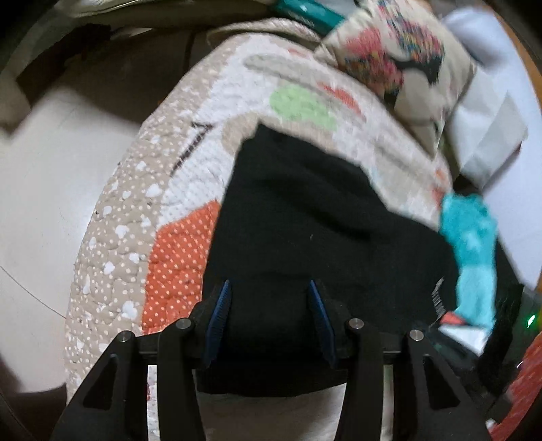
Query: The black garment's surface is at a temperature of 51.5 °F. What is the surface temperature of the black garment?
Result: The black garment's surface temperature is 51.5 °F.
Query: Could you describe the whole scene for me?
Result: A dark, loosely folded piece of clothing lies on a pale patterned cover with orange and green patches. A floral cushion and some white and teal fabric sit toward the upper right. Black gripper fingers reach in from the bottom of the view.
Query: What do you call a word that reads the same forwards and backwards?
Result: A word that reads the same in both directions is called a palindrome.
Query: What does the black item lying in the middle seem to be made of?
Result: Soft black fabric
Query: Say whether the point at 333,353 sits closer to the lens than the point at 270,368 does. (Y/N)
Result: Y
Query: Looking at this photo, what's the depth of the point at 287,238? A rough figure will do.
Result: 143 mm
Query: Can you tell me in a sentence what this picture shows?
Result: It shows a robotic gripper's black fingers over a folded black garment on a patterned cover, with a floral cushion nearby.
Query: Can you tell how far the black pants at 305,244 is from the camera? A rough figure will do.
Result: 145 mm
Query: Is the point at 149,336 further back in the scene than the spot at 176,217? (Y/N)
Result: N
